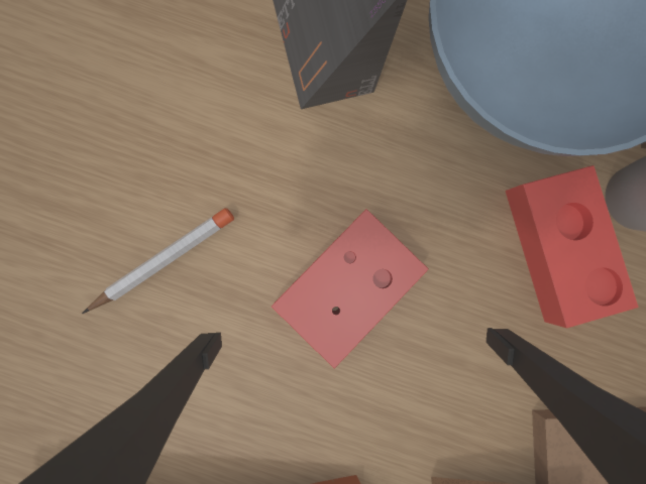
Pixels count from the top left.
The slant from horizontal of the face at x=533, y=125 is 30 degrees.
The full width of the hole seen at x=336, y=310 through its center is 0.2 inches.
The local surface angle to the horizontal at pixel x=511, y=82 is 0 degrees.
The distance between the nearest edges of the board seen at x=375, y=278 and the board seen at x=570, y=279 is 2.7 inches.
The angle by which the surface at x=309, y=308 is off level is 0 degrees.
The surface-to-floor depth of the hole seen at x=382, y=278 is 0.2 inches.
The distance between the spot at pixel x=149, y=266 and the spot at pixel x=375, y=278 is 5.3 inches.
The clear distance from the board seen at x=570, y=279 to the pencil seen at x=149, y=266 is 6.9 inches.
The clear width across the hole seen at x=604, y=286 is 0.9 inches.
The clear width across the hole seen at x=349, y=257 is 0.3 inches.
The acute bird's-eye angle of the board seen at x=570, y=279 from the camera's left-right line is 75 degrees.
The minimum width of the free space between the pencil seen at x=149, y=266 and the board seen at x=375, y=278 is 2.1 inches.
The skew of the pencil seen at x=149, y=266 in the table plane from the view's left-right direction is 35 degrees.
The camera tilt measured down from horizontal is 87 degrees.
